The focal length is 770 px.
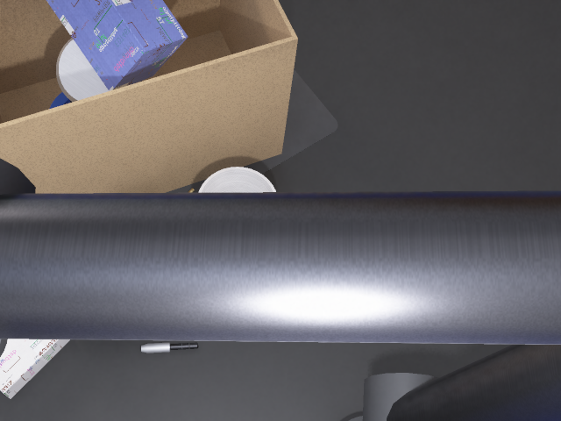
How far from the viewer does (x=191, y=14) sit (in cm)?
94.1

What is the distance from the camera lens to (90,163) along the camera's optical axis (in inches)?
30.26

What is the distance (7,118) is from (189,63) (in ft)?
0.756

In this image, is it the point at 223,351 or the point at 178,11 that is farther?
the point at 178,11

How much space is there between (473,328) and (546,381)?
16.3 cm

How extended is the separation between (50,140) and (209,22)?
13.25 inches

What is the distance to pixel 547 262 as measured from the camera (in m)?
0.243

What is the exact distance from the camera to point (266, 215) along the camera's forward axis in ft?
0.848

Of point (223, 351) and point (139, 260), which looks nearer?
point (139, 260)

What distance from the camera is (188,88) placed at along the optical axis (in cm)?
72.2

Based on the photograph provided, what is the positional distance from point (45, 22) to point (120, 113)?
0.705ft

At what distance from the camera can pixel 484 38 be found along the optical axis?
1.019m

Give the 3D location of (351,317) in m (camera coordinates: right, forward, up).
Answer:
(0.023, 0.253, -0.035)

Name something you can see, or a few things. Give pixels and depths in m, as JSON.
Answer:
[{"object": "plug", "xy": [166, 346], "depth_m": 0.802}]

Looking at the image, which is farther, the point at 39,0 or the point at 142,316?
the point at 39,0

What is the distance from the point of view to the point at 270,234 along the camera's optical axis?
25.4 cm

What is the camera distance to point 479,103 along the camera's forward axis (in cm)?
97.3

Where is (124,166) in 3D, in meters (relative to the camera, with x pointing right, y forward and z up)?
(-0.163, 0.800, 0.046)
